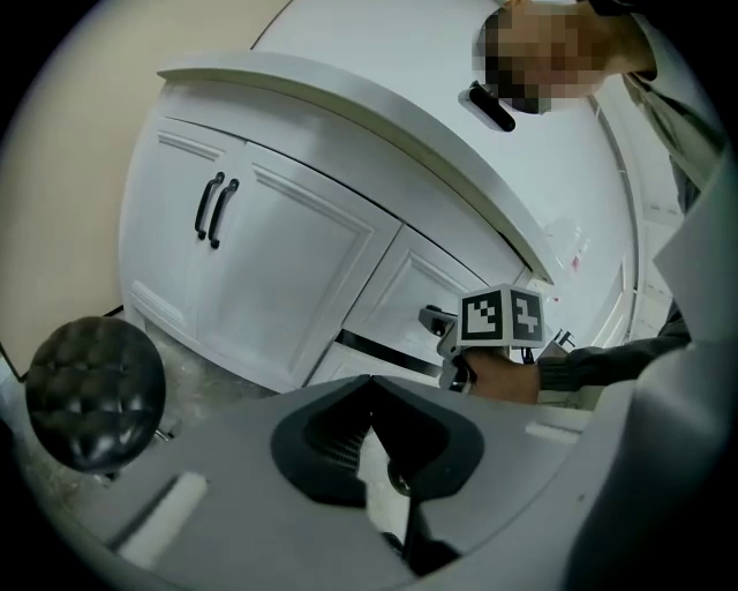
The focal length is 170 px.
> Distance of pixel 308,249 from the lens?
10.5 inches
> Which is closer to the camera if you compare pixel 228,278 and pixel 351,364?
Pixel 228,278
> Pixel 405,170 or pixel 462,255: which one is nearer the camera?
Pixel 405,170
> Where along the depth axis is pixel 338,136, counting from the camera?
7.9 inches
